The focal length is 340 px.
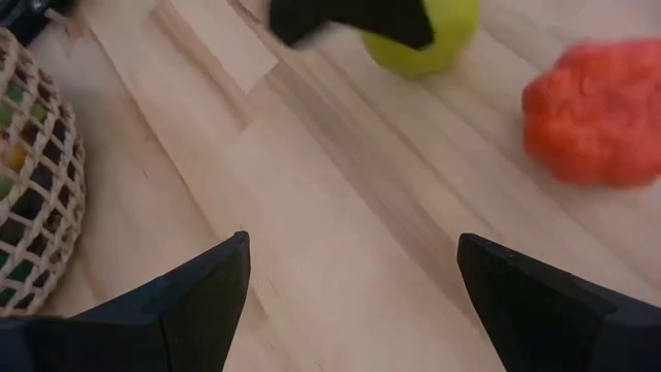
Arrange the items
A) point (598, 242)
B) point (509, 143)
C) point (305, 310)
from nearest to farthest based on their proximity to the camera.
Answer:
1. point (598, 242)
2. point (509, 143)
3. point (305, 310)

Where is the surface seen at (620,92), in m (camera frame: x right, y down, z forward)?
(0.134, -0.044, 0.152)

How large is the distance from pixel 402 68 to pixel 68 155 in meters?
0.30

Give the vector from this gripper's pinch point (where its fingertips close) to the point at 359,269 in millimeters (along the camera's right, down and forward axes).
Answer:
(12, 37, 123)

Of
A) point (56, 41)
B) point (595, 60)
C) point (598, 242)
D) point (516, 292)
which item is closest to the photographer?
point (516, 292)

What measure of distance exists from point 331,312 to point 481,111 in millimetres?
173

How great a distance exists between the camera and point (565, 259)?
0.19m

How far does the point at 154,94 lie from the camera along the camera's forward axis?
336 mm

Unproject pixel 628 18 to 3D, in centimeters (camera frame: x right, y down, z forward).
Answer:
(18.9, -10.7, 20.9)

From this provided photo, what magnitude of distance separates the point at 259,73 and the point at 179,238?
6.30 inches

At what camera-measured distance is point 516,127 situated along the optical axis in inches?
8.55

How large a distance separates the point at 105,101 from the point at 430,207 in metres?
0.35

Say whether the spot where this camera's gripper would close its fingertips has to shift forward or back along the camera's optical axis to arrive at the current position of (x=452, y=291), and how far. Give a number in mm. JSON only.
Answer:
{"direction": "forward", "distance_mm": 101}

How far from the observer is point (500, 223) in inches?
8.23

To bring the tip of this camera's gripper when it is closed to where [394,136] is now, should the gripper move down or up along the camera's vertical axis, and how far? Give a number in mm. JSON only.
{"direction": "up", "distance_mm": 56}

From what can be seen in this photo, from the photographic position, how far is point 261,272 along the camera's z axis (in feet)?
0.84

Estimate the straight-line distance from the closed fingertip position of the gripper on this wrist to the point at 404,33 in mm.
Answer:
119

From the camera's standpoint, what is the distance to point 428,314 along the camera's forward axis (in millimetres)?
212

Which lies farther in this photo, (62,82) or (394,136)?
(62,82)

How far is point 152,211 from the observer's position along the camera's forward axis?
305 mm

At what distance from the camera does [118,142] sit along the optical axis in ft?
1.11

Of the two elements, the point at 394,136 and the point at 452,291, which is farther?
the point at 394,136

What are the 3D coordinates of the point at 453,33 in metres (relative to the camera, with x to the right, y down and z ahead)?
(0.075, -0.093, 0.199)

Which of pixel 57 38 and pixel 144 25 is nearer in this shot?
pixel 144 25

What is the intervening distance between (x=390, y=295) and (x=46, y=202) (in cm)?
29.2

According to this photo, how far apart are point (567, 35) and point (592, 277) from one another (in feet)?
0.51

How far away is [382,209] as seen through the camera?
23.5 centimetres
